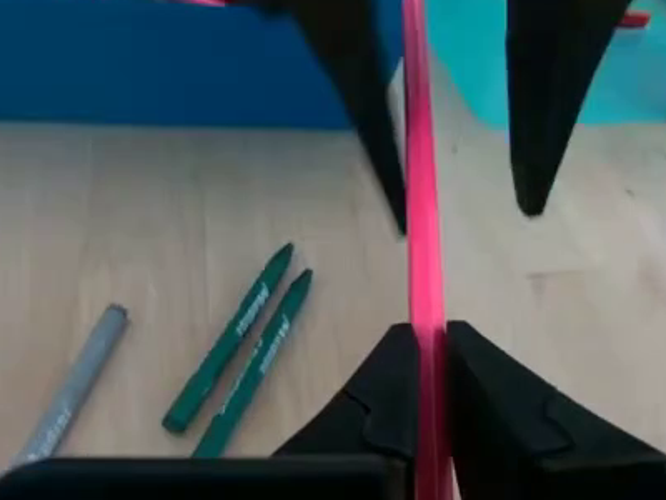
[request] Please report the distance between the lens and the spot at pixel [162, 14].
[reply] About 22.2 cm
[request] what depth is the long pink stick at pixel [420, 169] at
[reply] About 12.3 cm
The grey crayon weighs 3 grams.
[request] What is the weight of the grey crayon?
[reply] The grey crayon weighs 3 grams.
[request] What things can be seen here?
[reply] Green crayons, a grey crayon, a long pink object, a blue object, a turquoise object and a black gripper.
[request] Which lies at a shorter distance from the camera: the spot at pixel [395, 134] or the spot at pixel [596, 192]?
[reply] The spot at pixel [395, 134]
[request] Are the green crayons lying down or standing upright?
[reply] They are lying down on the surface.
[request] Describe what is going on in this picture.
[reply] A black gripper is over a light wood surface, with a long, thin pink object running between its fingers. Two green crayons and a grey one lie on the surface. A blue object and a turquoise object are at the top of the view.
[request] Distance from the spot at pixel [250, 207] to the long pink stick at pixel [420, 169]?
[reply] About 13.5 cm
